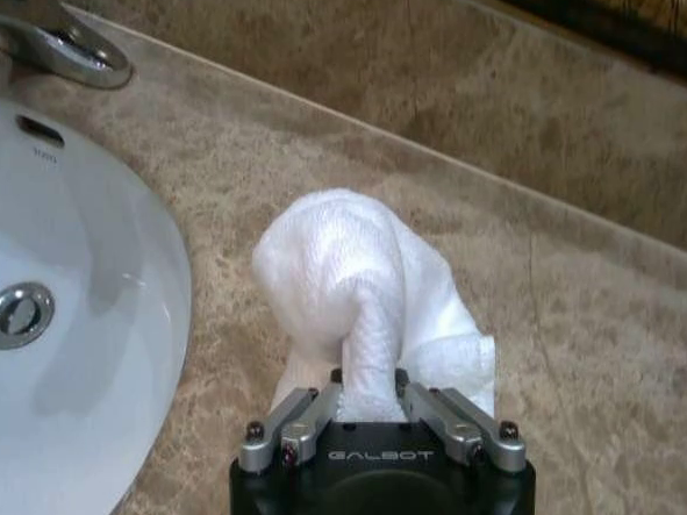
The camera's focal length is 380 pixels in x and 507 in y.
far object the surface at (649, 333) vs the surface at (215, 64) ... surface at (215, 64)
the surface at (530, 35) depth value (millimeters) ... 333
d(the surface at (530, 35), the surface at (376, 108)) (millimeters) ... 153
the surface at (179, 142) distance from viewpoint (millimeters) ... 361
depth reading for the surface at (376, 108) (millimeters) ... 405
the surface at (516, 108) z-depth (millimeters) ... 372
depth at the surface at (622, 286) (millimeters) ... 377
